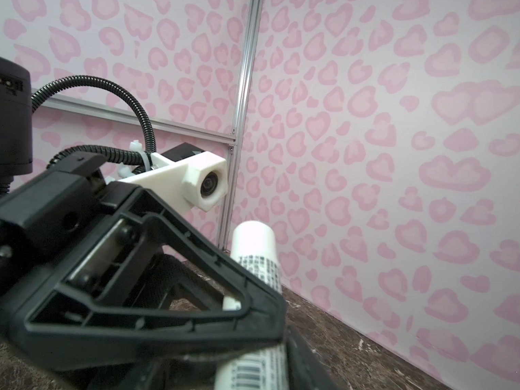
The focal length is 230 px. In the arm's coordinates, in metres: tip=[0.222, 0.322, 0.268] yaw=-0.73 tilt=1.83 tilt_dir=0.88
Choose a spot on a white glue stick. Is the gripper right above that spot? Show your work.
White glue stick: pixel (252, 375)
Spot straight below the gripper: (224, 323)
Gap right in the image ≈ 0.009 m
Gap up in the image ≈ -0.023 m
Image right, in the arm's axes = (cos(yaw), sin(yaw)) = (cos(-0.73), sin(-0.73)) = (0.745, -0.667)
Image up, in the arm's axes = (-sin(yaw), cos(yaw)) = (0.667, 0.745)
Move = gap right × image right + gap up × image up = 0.009 × (0.745, -0.667) + (-0.023) × (0.667, 0.745) = (-0.009, -0.023) m
New position = tip + move = (0.222, 0.322) + (-0.009, -0.023) = (0.213, 0.299) m
Length of the move = √((-0.009)² + (-0.023)²) = 0.025 m
Lined up (within 0.02 m)? 0.025 ≥ 0.02, so no
